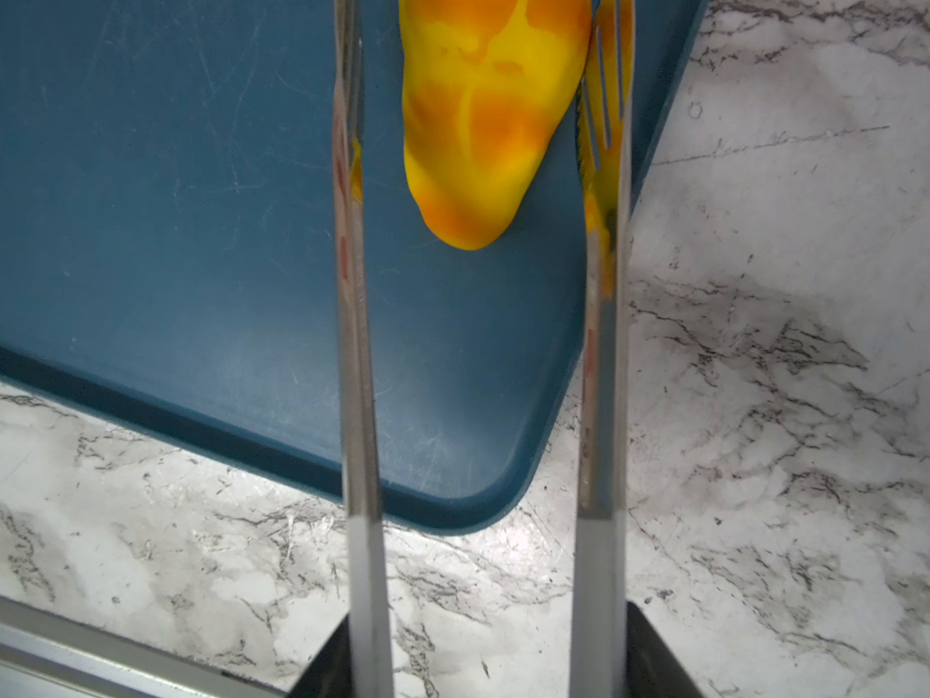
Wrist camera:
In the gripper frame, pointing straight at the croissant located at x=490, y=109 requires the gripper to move up.
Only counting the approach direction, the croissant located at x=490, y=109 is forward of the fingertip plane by 10cm.
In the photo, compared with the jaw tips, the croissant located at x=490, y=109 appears higher.
